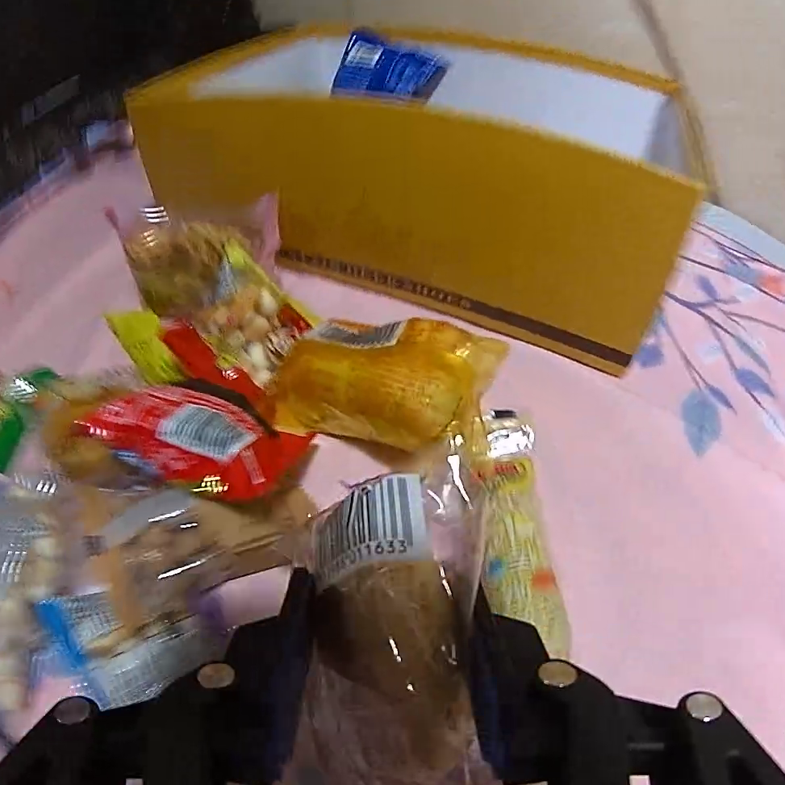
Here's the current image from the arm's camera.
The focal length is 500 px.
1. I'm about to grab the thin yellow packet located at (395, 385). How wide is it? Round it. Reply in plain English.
About 5 centimeters.
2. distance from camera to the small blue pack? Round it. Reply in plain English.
32 centimeters, roughly.
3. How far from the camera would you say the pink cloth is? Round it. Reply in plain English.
Maybe 21 centimeters.
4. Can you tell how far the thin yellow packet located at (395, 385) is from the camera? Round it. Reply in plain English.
About 19 centimeters from the camera.
